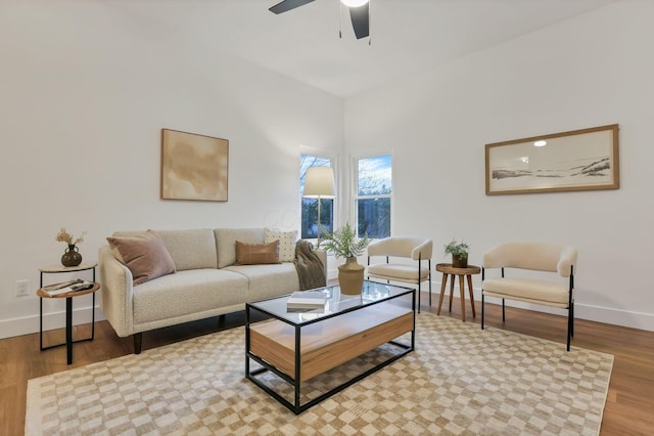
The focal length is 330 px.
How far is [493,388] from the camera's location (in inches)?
76.0

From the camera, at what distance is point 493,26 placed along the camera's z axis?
3.50m

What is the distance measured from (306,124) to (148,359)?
12.4 feet

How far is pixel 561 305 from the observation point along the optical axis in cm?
252

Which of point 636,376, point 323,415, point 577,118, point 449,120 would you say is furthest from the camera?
point 449,120

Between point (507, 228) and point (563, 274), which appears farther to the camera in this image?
point (507, 228)

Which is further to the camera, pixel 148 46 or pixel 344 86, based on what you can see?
pixel 344 86

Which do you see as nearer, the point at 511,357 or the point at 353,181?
the point at 511,357

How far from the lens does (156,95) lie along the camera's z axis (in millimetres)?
3520

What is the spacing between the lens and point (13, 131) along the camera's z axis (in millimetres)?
2744

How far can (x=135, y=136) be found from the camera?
11.1 feet

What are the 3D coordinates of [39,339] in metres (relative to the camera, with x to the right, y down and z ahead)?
(-2.36, 0.99, 2.70)

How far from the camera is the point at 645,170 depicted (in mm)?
3027

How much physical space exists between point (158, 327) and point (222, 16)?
2.99m

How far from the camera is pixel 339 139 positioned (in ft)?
18.3

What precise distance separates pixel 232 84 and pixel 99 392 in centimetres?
353

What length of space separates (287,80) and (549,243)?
12.7 feet

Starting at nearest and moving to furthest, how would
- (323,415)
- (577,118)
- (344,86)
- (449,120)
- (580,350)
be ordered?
(323,415)
(580,350)
(577,118)
(449,120)
(344,86)

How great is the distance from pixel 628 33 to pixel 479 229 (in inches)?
91.4

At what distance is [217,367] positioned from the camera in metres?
2.19

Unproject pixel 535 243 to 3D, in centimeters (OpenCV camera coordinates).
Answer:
(205, 25, 323)

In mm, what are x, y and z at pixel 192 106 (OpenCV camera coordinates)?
(-1550, -1279, 3793)

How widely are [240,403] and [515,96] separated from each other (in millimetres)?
4082
